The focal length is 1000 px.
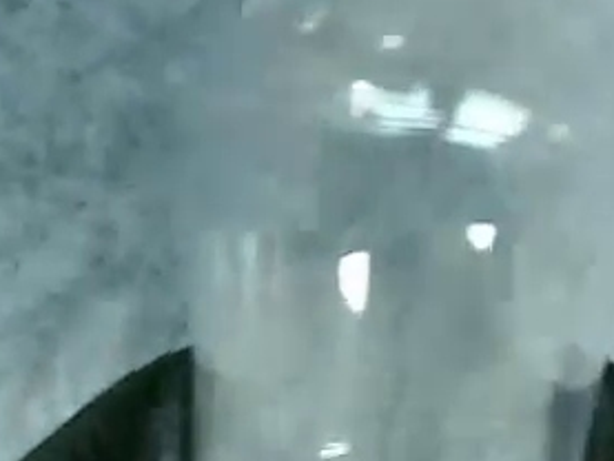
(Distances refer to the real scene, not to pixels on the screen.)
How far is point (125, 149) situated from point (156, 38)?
0.047 ft

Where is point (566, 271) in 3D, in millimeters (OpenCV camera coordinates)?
(31, 5, 119)

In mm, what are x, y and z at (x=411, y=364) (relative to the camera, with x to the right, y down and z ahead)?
(13, 16, 122)

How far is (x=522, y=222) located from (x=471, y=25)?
0.079 feet

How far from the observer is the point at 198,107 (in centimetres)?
11.6

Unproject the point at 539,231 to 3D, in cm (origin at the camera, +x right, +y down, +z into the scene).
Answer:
(2.7, 0.0, 11.6)

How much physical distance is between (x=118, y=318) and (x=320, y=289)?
1.13 inches

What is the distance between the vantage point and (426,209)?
0.373 ft

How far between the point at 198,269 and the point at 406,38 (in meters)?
0.039

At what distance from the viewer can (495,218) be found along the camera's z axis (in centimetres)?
11.4

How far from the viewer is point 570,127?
111 millimetres

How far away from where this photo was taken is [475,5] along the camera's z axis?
0.105 metres

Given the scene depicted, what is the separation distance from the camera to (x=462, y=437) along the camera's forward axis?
0.126m

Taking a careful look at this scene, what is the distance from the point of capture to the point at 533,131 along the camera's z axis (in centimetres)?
11.1

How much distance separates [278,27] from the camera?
109 mm

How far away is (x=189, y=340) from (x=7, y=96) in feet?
0.122

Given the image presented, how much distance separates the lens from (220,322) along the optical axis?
121 mm
